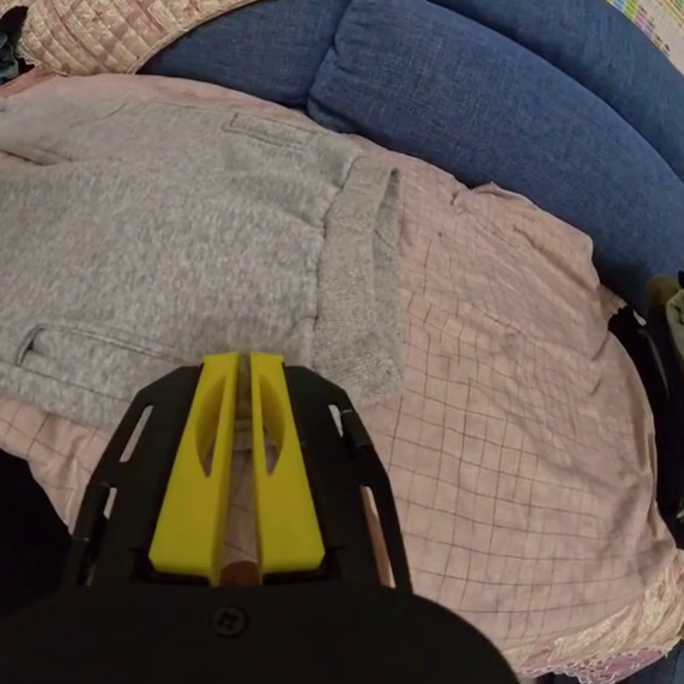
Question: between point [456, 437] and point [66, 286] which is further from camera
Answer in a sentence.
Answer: Point [456, 437] is deeper.

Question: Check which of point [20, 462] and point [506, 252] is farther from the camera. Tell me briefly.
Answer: point [506, 252]

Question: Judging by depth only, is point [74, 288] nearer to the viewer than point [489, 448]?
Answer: yes

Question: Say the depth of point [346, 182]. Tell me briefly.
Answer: Close to 45.6 cm.

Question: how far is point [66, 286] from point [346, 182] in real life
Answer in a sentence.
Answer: That's roughly 38.1 cm.

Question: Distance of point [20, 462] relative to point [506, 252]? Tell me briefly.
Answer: About 83.5 cm apart.

